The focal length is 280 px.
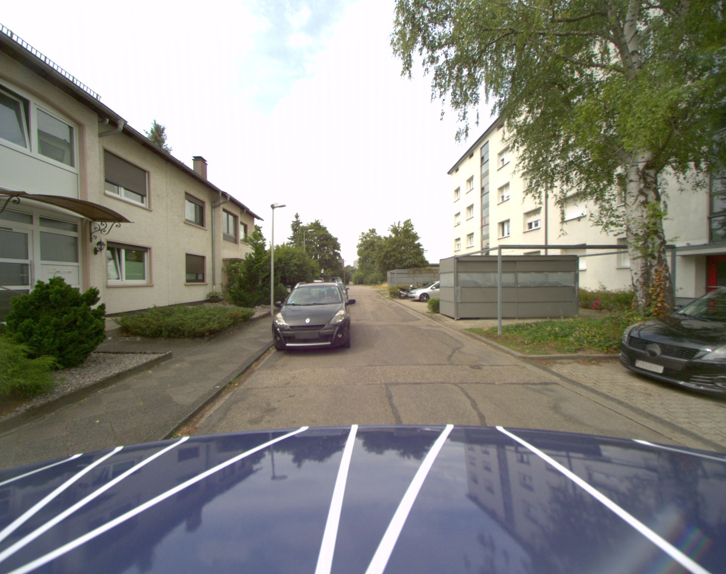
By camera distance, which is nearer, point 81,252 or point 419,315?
point 81,252

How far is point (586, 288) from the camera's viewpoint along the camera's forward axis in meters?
14.5

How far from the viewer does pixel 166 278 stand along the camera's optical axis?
11.0 m

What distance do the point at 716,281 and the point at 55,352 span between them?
58.0 feet

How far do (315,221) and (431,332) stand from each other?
41056 millimetres

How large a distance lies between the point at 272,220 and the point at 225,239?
19.2 feet

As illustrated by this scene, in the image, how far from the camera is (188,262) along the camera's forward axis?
12.8 metres

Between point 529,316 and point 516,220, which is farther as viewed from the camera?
point 516,220

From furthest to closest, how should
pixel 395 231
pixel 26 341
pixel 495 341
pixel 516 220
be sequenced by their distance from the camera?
pixel 395 231 → pixel 516 220 → pixel 495 341 → pixel 26 341

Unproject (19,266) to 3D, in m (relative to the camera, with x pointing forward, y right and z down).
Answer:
(5.62, -7.08, -0.43)

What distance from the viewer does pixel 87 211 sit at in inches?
240

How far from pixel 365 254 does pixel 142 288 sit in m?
47.8

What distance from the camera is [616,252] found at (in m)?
7.21

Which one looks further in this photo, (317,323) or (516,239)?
(516,239)

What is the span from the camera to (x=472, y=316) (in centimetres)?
1015

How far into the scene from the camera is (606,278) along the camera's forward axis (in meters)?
13.5

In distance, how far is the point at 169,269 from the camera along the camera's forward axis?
441 inches

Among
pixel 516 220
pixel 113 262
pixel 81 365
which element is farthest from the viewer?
pixel 516 220

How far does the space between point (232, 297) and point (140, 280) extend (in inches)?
129

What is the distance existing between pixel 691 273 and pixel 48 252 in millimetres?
19675

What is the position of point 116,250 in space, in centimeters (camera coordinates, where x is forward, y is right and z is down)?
(874, -784, -114)

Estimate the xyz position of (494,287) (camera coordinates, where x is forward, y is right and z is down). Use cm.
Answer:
(1013, 467, 3)

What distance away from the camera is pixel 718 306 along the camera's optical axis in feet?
15.4
